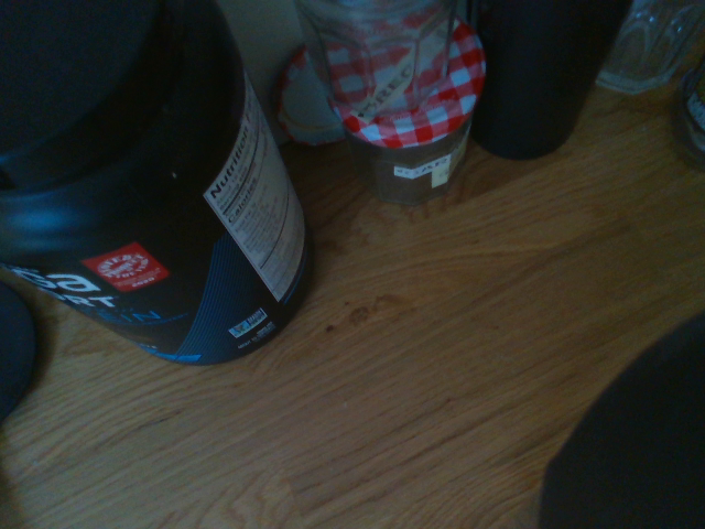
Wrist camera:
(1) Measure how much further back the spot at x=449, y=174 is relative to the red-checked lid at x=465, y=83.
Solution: 6.9 cm
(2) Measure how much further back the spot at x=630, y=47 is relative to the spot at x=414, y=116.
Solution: 6.8 cm
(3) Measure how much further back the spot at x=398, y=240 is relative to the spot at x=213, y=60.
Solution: 18.3 cm
